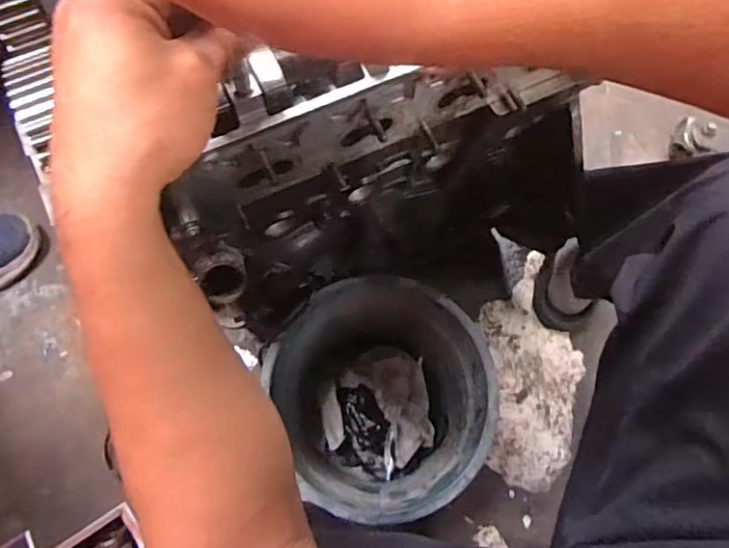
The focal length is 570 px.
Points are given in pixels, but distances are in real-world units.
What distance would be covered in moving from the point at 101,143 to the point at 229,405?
0.145m

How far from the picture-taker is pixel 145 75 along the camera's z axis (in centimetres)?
23.9

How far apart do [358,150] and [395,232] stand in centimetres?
20.8

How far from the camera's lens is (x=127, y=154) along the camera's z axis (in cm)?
23.9

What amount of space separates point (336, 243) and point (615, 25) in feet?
1.771

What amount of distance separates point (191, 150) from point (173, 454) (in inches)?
5.94

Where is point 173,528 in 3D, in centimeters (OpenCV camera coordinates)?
(-10.0, 13.3, 29.6)

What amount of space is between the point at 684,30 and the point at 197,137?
0.202 metres

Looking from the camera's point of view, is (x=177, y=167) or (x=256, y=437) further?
(x=256, y=437)

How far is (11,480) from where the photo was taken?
0.814 meters

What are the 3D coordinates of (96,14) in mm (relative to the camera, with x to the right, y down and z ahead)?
(-112, -108, 236)

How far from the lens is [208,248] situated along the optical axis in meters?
0.425

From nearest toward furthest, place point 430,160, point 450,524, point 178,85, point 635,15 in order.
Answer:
point 635,15 → point 178,85 → point 430,160 → point 450,524

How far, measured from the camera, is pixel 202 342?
0.289 m

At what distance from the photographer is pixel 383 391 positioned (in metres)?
0.791

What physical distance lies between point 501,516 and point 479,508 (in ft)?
0.110

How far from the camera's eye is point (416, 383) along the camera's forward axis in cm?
80.3

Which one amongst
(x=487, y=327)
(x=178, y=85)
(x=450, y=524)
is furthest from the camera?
(x=487, y=327)

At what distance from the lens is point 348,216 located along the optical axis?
643 mm

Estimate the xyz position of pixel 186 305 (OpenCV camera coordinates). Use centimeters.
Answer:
(-8.8, 1.6, 28.1)

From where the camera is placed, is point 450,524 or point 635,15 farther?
point 450,524

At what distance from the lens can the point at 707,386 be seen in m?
0.453

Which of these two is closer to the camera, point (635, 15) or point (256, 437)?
point (635, 15)
